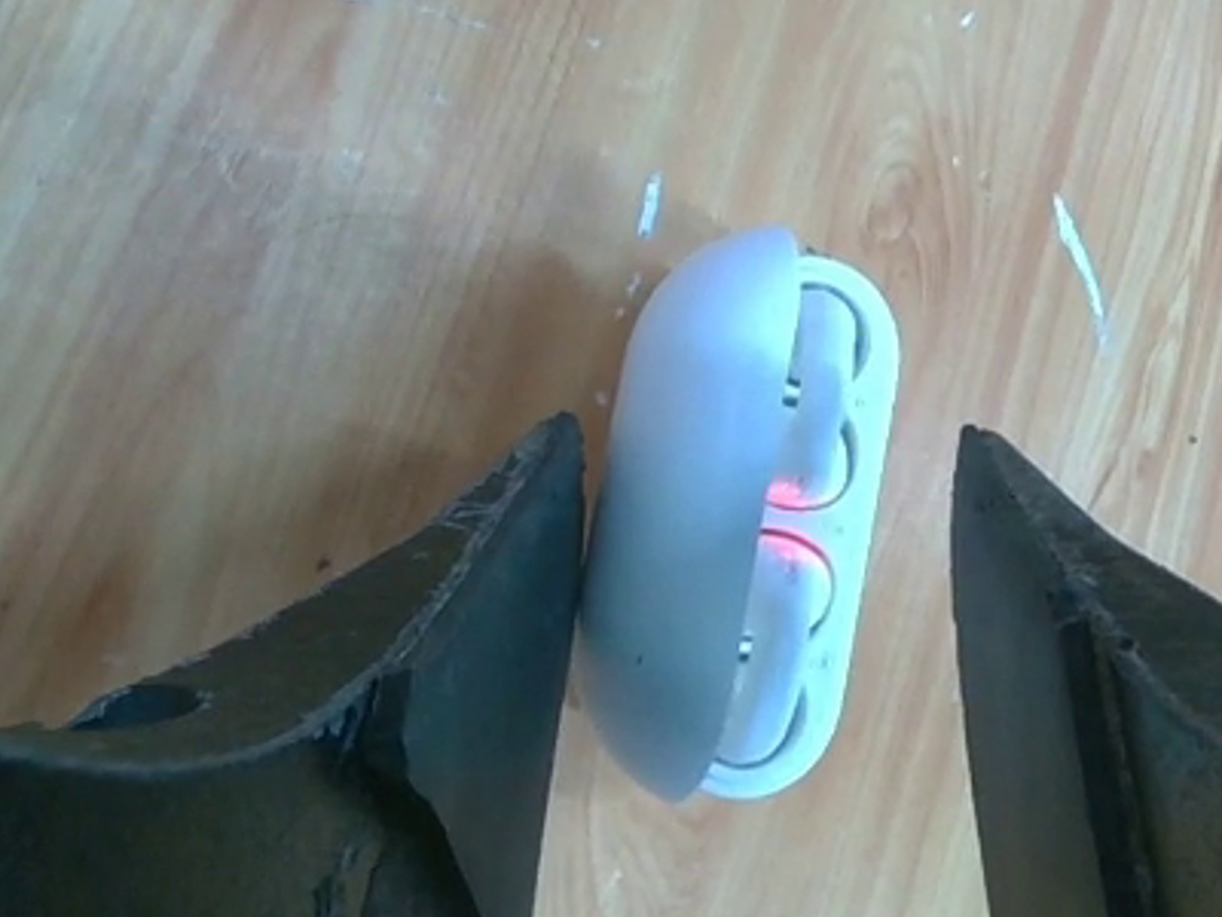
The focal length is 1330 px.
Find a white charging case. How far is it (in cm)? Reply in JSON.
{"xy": [762, 362], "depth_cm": 14.5}
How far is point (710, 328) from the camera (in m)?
0.146
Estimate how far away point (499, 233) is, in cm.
16.5
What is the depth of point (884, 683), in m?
0.215
